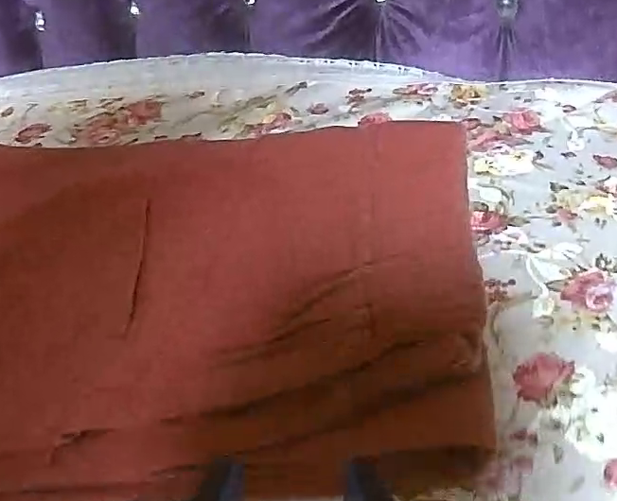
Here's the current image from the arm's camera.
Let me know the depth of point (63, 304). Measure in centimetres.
Maybe 29.4 cm.
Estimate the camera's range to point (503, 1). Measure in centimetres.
45.8 cm, roughly.
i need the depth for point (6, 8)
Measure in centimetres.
Roughly 57.5 cm.
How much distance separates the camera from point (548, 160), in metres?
It's about 0.392 m away.
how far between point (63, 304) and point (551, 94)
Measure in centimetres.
That's roughly 33.0 cm.
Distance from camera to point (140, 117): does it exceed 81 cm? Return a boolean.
False
